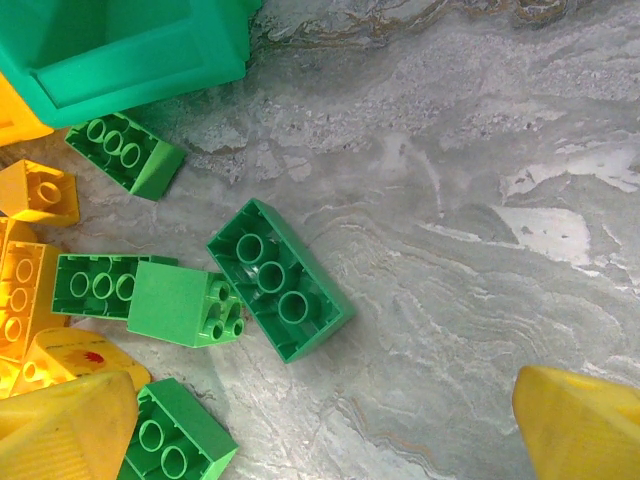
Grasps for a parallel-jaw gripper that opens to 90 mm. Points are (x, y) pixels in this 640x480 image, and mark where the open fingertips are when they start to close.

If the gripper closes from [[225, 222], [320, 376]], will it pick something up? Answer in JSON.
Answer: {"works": true}

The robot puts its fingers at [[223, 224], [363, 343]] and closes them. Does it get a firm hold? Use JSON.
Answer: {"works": true}

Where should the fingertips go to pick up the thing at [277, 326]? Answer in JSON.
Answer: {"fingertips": [[241, 367], [243, 191]]}

